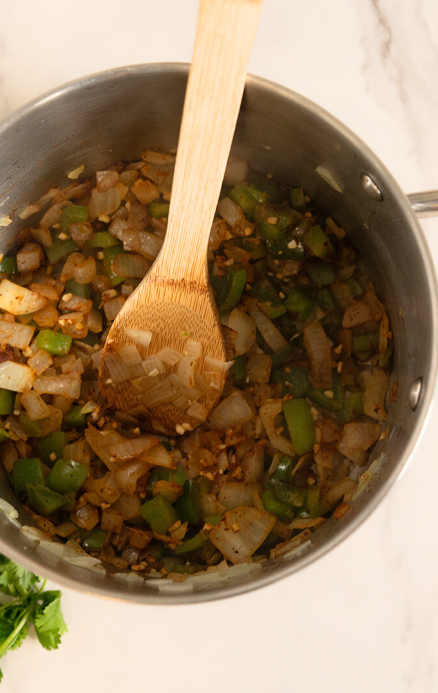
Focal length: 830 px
A grasp on the diced green bell pepper at (299, 425) requires a jaw opening of about 1.3 cm.
A grasp on the diced onion at (319, 355) requires a jaw opening of about 1.1 cm.
Lengthwise, the diced green bell pepper at (299, 425) comes in at around 2.6 cm.
Measured along its longest side, the diced onion at (319, 355) is about 3.4 cm.
